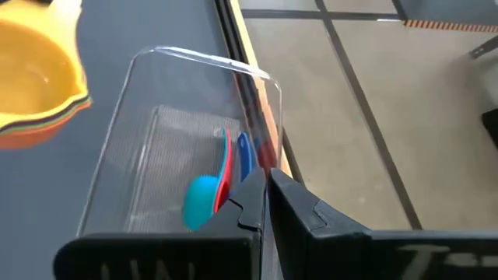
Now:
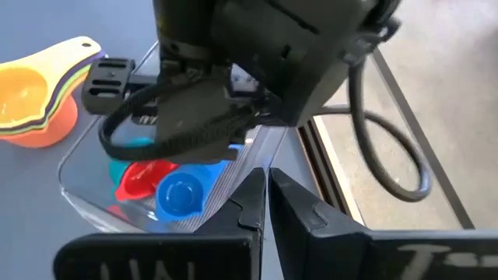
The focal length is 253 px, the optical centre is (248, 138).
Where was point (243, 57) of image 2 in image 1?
moved
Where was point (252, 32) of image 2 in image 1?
moved
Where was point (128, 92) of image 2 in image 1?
moved
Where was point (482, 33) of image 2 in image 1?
[445, 62]
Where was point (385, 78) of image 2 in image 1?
[357, 97]
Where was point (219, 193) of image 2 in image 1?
hidden
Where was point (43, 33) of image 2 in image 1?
out of view
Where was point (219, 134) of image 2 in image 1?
moved
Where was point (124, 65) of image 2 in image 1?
moved
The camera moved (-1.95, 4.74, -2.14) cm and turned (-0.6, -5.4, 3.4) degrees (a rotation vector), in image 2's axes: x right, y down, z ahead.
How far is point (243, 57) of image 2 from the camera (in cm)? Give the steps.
Same point in image 1: it moved, so can't triangulate
Depth by eye ≈ 11.4 cm
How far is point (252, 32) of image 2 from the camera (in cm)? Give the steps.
Same point in image 1: it moved, so can't triangulate
Depth by eye ≈ 10.4 cm
